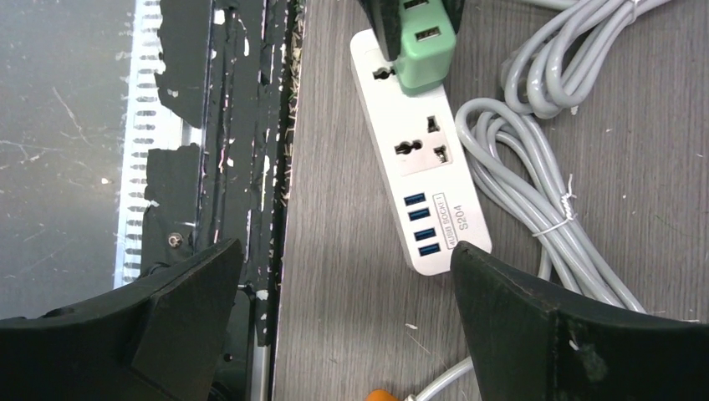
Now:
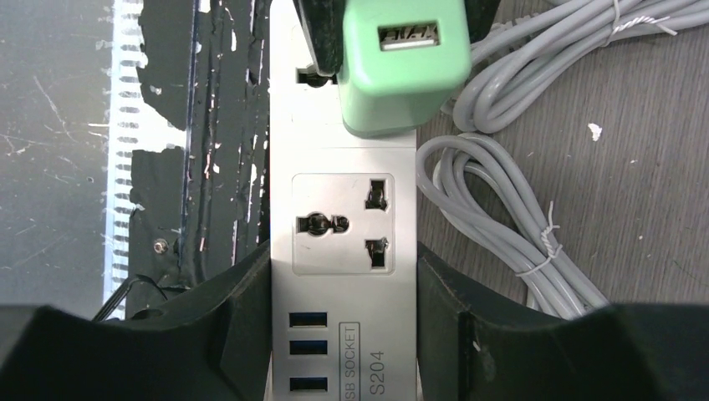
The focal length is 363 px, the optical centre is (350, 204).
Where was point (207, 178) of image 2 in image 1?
[221, 172]
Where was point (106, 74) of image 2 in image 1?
[124, 82]
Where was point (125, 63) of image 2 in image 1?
[144, 71]
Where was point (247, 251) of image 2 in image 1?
[262, 240]
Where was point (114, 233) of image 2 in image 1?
[127, 232]
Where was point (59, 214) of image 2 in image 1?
[71, 217]
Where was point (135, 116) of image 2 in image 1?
[152, 118]
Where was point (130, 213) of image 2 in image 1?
[144, 211]
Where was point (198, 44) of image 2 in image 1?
[213, 51]
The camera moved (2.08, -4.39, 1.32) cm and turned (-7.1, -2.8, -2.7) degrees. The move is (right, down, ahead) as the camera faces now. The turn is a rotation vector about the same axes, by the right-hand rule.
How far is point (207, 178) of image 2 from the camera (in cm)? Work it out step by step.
Match in image 1: (221, 172)
Lens distortion: small
Without the rotation = (221, 172) rotated by (7.1, 2.8, 2.7) degrees = (241, 121)
Shift in y = 121 - 178 = -57 px
Pixels from centre = 121 - 204 = -83 px
Depth = (focal length · move down - pixels from centre · move ahead) / shift = (363 · (-4.39) - (-83) · 1.32) / (-57) = (-1593.57 - (-109.56)) / (-57) = -1484.01 / (-57) = 26.0 cm
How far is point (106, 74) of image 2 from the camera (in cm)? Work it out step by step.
Match in image 1: (124, 82)
Lens distortion: small
Without the rotation = (124, 82) rotated by (7.1, 2.8, 2.7) degrees = (144, 23)
Shift in y = 23 - 74 = -51 px
Pixels from centre = 23 - 204 = -181 px
Depth = (focal length · move down - pixels from centre · move ahead) / shift = (363 · (-4.39) - (-181) · 1.32) / (-51) = (-1593.57 - (-238.92)) / (-51) = -1354.65 / (-51) = 26.6 cm
